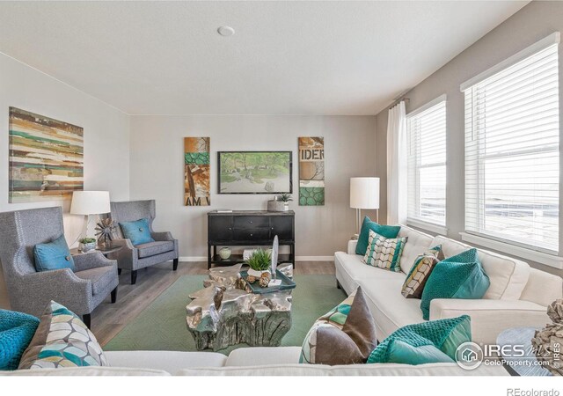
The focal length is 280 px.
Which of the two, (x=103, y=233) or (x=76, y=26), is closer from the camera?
(x=76, y=26)

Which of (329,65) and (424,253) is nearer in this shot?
(424,253)

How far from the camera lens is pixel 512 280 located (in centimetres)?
169

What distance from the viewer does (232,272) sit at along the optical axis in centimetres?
279

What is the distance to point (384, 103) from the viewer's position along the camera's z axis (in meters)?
4.15

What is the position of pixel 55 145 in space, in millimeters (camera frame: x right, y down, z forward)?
(-2621, -608, 3197)

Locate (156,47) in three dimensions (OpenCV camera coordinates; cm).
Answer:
(-112, -134, 246)

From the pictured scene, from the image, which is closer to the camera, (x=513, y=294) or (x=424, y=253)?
(x=513, y=294)

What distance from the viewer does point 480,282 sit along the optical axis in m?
1.71

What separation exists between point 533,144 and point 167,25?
9.21ft

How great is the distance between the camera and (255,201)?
189 inches

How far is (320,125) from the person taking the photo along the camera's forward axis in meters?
4.81

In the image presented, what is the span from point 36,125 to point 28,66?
23.4 inches

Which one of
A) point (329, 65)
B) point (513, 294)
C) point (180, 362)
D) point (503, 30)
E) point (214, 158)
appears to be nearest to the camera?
point (180, 362)

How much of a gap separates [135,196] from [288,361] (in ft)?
14.7

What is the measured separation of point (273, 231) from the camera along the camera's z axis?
4.47 m

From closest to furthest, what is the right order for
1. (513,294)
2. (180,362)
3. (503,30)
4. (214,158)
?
(180,362) → (513,294) → (503,30) → (214,158)

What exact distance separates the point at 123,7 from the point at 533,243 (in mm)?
3291

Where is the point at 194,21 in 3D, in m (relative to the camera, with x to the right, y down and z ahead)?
(-0.65, -1.33, 2.07)

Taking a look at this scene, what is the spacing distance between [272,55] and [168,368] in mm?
2543

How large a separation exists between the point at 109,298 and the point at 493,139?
164 inches

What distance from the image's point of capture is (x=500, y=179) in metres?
2.21

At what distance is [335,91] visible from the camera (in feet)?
11.7
